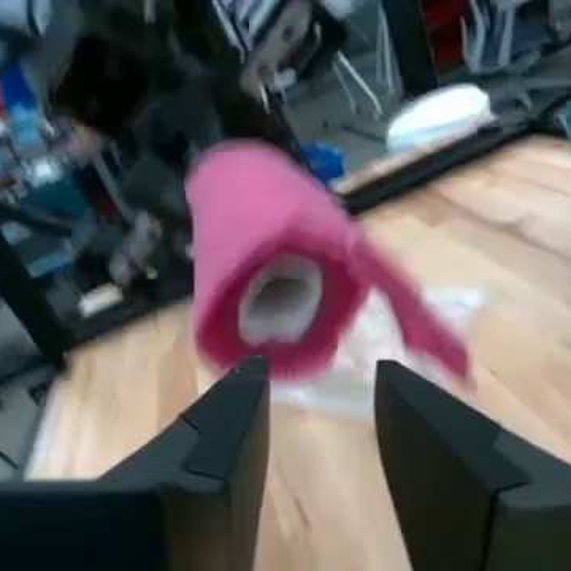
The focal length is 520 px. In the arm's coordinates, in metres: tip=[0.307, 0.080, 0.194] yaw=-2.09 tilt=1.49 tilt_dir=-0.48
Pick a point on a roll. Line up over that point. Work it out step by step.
Roll: at (291, 267)
Where the gripper would land: below the picture
Offset right in the picture ≈ 0.001 m
Offset up in the picture ≈ 0.021 m
Picture right, in the arm's axes = (cos(yaw), sin(yaw)) = (cos(-2.09), sin(-2.09)) = (-0.496, -0.868)
Picture up, in the arm's axes = (-sin(yaw), cos(yaw)) = (0.868, -0.496)
Move = offset right · picture right + offset up · picture up = 0.001 · (-0.496, -0.868) + 0.021 · (0.868, -0.496) = (0.018, -0.011) m
New position = tip + move = (0.307, 0.080) + (0.018, -0.011) = (0.325, 0.069) m
Distance to move = √(0.018² + (-0.011)²) = 0.021 m
Lined up to begin with (within 0.02 m)? 0.021 ≥ 0.02, so no
